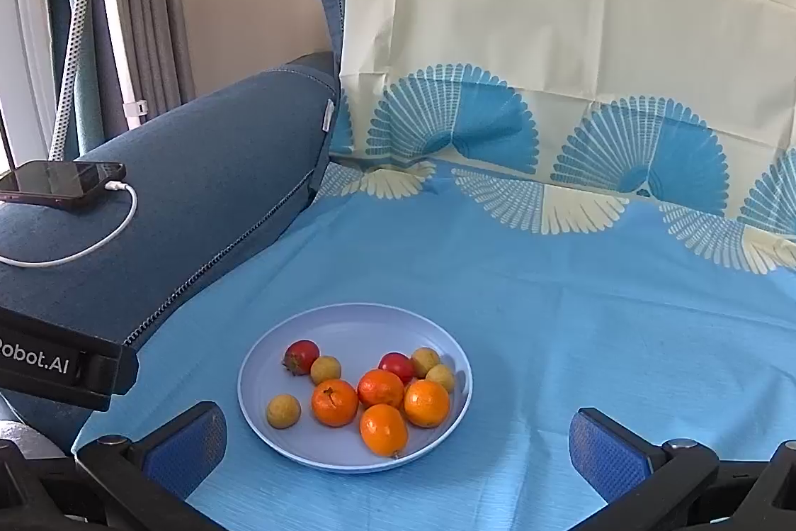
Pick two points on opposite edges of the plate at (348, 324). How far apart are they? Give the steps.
True size ≈ 19.0 cm
Edges: (236, 388), (472, 388)
Size in the image = 472 - 236 = 236 px
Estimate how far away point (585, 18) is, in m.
0.622
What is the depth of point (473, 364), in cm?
46.7
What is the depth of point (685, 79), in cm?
61.0
